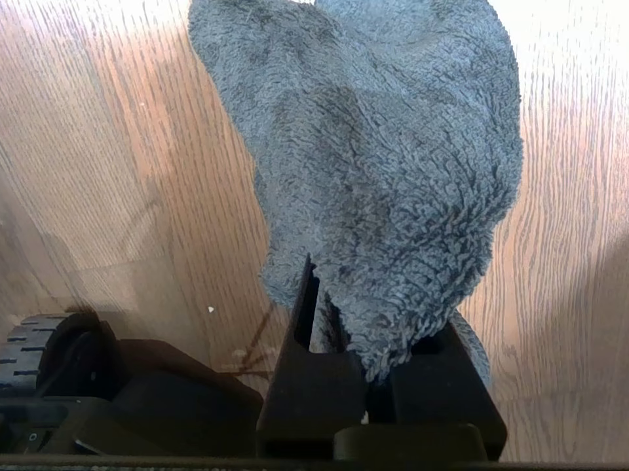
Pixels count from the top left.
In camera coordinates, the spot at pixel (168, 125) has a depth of 44.3 cm.
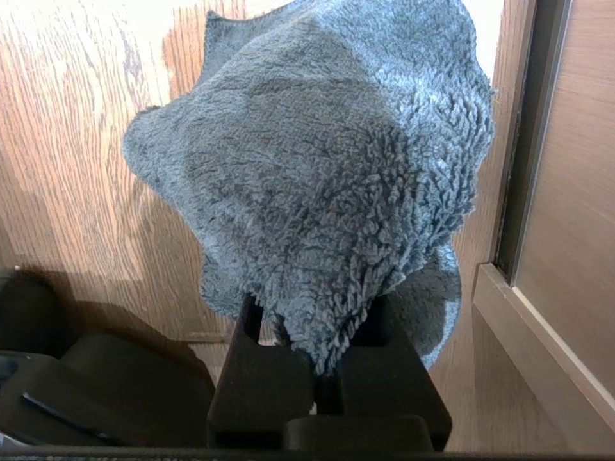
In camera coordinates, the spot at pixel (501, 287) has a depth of 45.7 cm.
